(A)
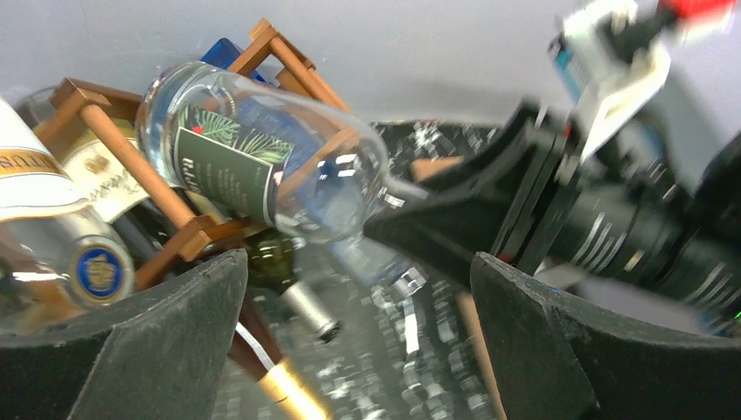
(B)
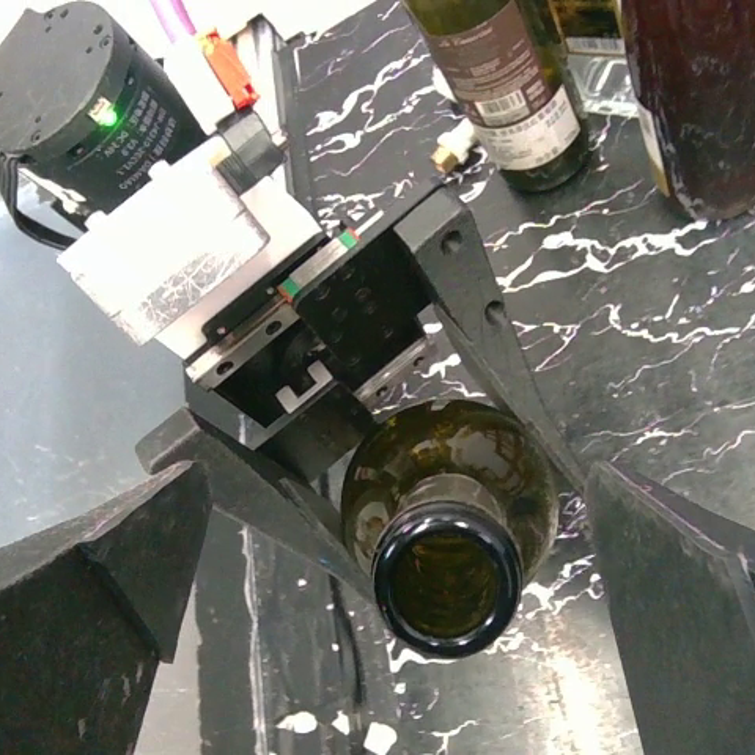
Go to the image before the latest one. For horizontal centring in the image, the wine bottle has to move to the right.
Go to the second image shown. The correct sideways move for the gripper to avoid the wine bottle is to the left.
